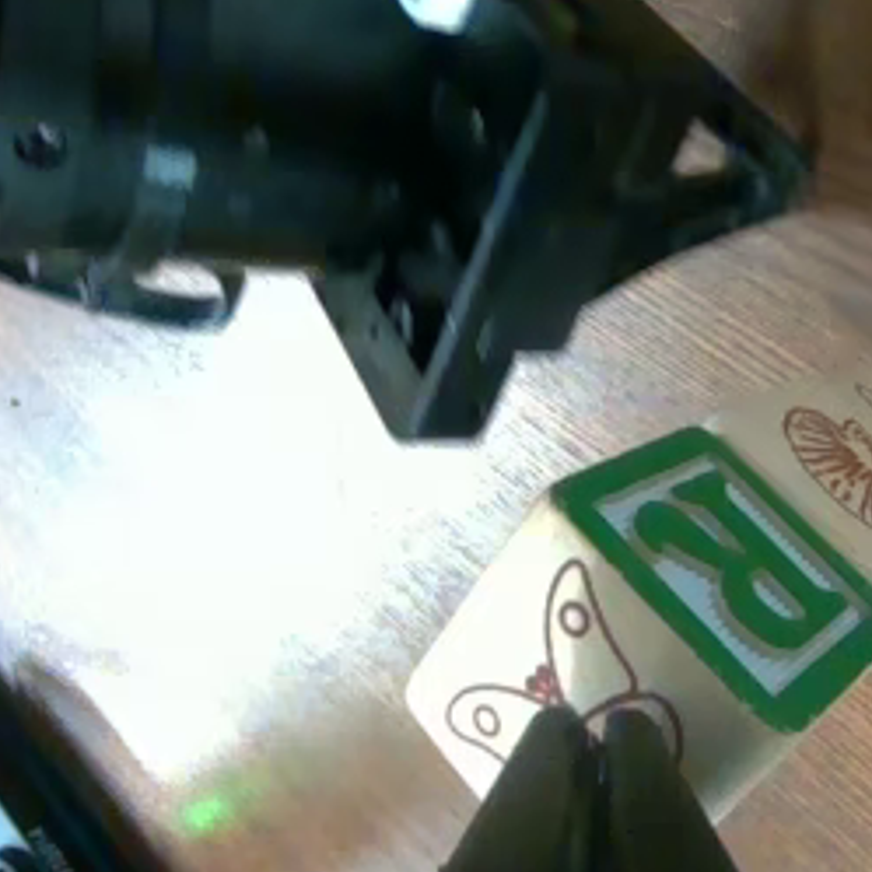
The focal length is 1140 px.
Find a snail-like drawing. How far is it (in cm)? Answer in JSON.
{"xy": [572, 604], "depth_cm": 11.3}
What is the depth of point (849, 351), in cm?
24.2
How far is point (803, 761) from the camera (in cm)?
25.7
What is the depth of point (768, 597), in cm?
12.1
